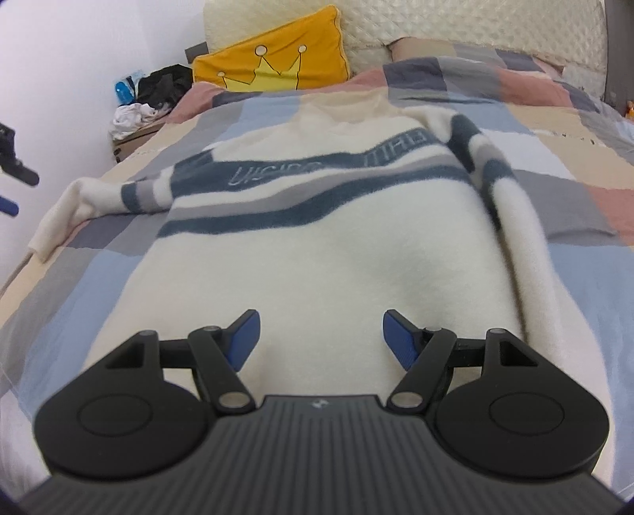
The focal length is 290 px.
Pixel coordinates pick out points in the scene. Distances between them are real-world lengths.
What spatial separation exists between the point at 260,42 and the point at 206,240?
97.4 centimetres

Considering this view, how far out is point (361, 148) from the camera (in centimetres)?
41.8

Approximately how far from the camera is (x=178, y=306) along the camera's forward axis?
22.9 cm

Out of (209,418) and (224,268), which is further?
(224,268)

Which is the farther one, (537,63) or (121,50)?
(121,50)

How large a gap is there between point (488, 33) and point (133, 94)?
5.250 feet

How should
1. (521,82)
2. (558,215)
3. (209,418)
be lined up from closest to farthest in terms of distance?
(209,418)
(558,215)
(521,82)

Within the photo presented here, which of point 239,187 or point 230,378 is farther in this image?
point 239,187

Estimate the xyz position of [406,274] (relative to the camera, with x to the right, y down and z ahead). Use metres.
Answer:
(0.057, 0.020, 0.195)

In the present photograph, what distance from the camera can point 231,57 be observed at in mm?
943

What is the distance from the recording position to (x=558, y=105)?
556 mm

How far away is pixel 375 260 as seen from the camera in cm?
21.7

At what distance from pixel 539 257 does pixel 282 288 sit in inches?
7.29

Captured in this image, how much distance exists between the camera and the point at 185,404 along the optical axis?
51 mm

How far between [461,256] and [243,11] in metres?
1.305

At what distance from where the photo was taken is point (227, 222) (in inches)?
12.66

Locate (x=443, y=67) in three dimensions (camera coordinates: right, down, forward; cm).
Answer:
(33.7, -49.5, 66.6)

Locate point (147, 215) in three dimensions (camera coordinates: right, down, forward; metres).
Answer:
(-0.281, -0.048, 0.416)

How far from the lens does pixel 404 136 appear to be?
0.356 metres

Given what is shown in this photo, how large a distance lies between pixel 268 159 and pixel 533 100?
2.389 feet

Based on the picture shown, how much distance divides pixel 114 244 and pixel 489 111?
82.3 cm

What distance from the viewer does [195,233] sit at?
31.1 centimetres

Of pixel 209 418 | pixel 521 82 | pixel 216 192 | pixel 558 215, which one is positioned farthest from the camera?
pixel 521 82
